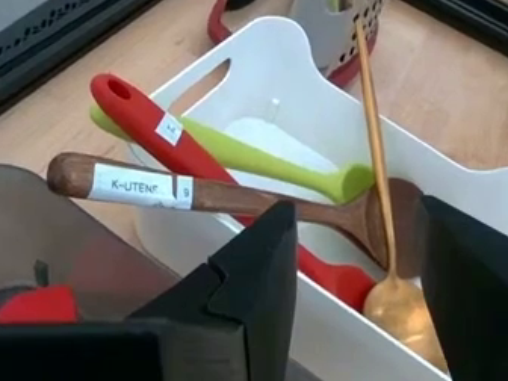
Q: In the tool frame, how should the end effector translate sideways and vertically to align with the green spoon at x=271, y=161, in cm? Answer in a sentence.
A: Move the gripper 2.8 centimeters to the left and 4.2 centimeters down.
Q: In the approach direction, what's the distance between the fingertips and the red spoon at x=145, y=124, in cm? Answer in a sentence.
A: Measured along the approach axis, the fingertips are short of the red spoon at x=145, y=124 by 7.3 centimeters.
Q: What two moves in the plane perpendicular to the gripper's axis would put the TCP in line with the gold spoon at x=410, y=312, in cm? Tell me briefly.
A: Shift 4.2 centimeters to the right and 11.5 centimeters down.
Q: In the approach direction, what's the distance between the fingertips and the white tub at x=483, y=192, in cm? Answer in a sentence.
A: Measured along the approach axis, the fingertips are short of the white tub at x=483, y=192 by 15.9 centimeters.
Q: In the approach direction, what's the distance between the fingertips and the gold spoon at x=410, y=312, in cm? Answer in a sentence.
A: Measured along the approach axis, the fingertips are short of the gold spoon at x=410, y=312 by 10.3 centimeters.
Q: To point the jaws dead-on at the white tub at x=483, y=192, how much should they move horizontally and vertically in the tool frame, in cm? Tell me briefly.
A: Go 9.2 centimeters to the right and 7.7 centimeters down.
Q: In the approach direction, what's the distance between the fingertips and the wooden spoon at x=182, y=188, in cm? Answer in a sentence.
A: Measured along the approach axis, the fingertips are short of the wooden spoon at x=182, y=188 by 6.1 centimeters.
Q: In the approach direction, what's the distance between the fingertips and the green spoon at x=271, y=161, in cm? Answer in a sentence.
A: Measured along the approach axis, the fingertips are short of the green spoon at x=271, y=161 by 12.5 centimeters.
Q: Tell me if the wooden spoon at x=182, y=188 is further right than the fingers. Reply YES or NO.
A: NO
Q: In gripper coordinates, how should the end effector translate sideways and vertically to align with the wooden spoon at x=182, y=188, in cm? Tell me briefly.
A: Shift 5.5 centimeters to the left and 2.4 centimeters down.
